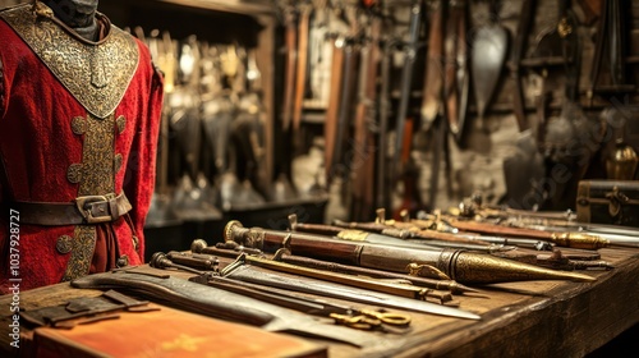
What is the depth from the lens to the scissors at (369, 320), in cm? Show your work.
Edges: (328, 317), (409, 317)
Actual size across the view ≈ 18.5 cm
Size in the image = 409 - 328 = 81 px
Focal length ≈ 770 px
Depth = focal length × actual size / size in the image = 770 × 18.5 / 81 = 175.9 cm
